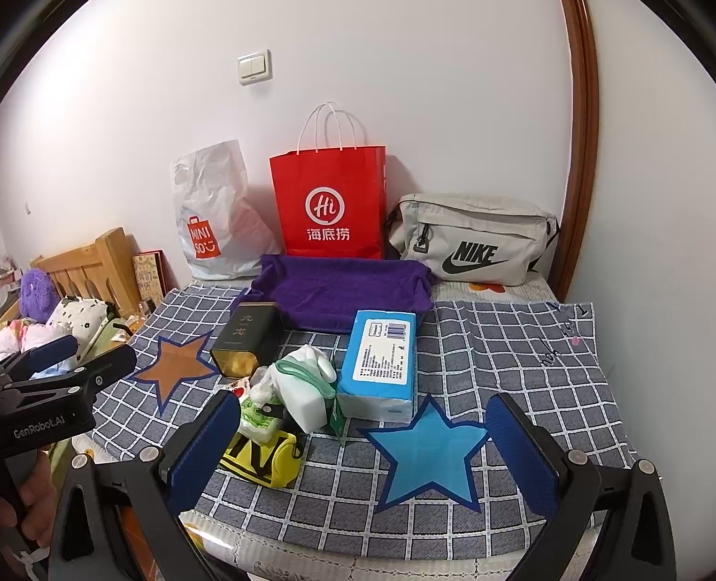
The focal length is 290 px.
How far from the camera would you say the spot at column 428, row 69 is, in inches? Looks like 19.6 inches.
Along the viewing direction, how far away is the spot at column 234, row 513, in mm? That's 225 millimetres.
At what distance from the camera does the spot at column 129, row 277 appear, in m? 0.850 metres, roughly.
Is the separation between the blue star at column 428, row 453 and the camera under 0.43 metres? yes
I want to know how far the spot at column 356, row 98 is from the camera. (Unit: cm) Maybe 56.2 centimetres.
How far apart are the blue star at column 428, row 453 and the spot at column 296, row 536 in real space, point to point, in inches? Around 7.0 inches, point to point.
